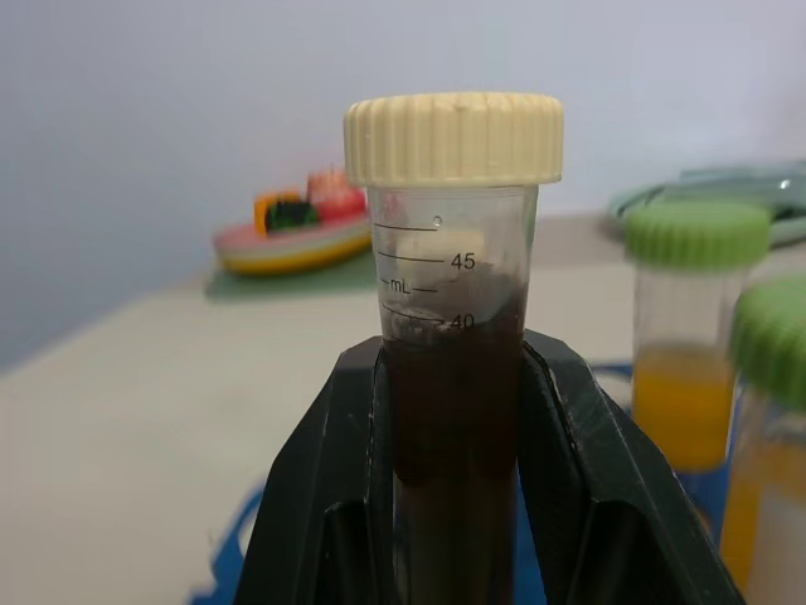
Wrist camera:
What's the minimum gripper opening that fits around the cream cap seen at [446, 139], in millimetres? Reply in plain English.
To fit around the cream cap seen at [446, 139], the fingers should spread 12 mm.
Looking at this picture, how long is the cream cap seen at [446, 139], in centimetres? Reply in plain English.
The span of the cream cap seen at [446, 139] along its longest direction is 3.2 cm.
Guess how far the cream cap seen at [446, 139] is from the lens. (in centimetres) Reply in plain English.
The distance from the camera to the cream cap seen at [446, 139] is 6.6 cm.
